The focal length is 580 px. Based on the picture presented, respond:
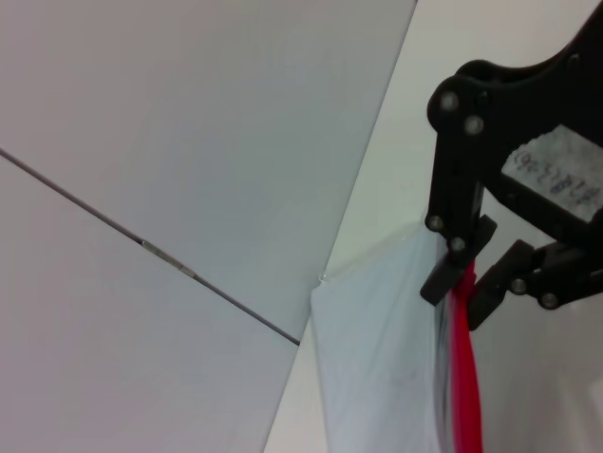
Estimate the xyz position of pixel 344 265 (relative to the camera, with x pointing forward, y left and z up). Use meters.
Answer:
(0.479, -0.035, -0.032)

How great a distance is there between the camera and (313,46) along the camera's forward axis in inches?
19.37

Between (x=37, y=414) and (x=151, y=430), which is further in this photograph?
(x=151, y=430)

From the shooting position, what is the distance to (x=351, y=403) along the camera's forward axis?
0.393 meters

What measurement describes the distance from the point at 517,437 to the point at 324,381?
5.78 inches

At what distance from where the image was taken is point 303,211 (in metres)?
0.475

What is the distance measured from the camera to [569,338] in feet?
1.056

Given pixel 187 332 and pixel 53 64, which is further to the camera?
pixel 187 332

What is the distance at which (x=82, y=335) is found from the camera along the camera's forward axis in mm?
335

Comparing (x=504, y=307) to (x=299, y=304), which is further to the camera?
(x=299, y=304)

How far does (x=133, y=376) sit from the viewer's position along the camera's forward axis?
0.357 metres

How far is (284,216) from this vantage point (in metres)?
0.457

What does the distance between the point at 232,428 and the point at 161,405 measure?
0.063 m

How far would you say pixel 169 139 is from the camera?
0.382m

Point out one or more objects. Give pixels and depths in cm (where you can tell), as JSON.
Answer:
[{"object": "bag", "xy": [378, 369], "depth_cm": 39.0}, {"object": "zipper", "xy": [465, 379]}]

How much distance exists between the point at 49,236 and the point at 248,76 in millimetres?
191

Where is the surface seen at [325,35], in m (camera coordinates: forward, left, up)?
(0.504, -0.020, 0.165)

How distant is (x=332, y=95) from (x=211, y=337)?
0.237 m
